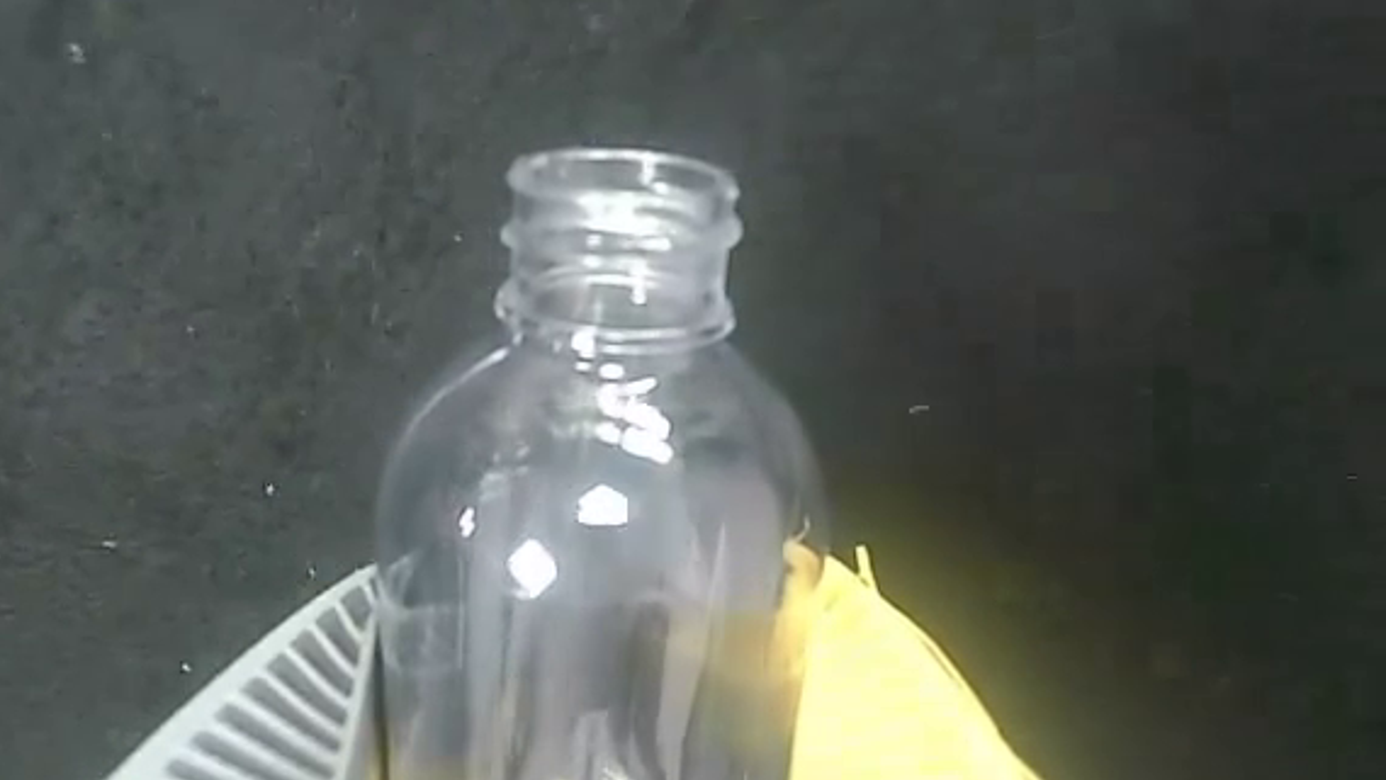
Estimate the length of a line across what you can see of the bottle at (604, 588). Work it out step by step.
Real span: about 4.5 cm
Opposite edges: (380, 588), (810, 588)
Span in the image = 810 - 380 = 430 px
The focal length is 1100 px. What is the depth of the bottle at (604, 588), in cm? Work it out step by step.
Distance = focal length * real span / span in the image = 1100 * 4.5 / 430 = 11.5 cm
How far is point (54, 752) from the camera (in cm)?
20.8
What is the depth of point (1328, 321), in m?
0.168
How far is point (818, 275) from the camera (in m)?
0.172
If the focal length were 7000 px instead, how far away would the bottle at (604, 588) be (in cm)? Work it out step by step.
Distance = focal length * real span / span in the image = 7000 * 4.5 / 430 = 73.3 cm
